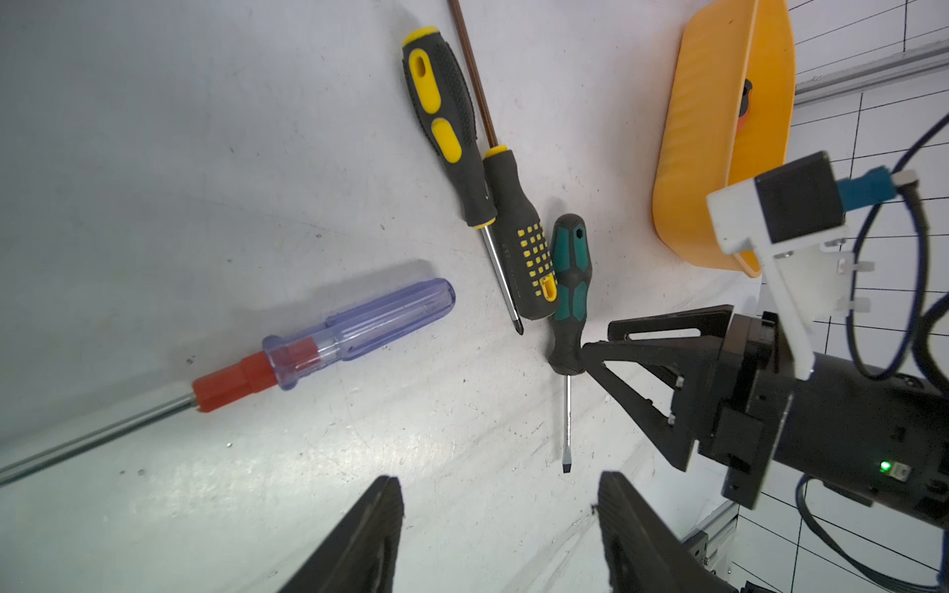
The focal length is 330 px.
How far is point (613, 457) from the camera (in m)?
0.32
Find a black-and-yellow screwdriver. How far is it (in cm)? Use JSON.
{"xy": [430, 64], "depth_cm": 13.9}
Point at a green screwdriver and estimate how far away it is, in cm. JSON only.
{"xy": [571, 254], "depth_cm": 20.7}
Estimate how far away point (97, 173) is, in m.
0.10
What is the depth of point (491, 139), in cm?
18.3
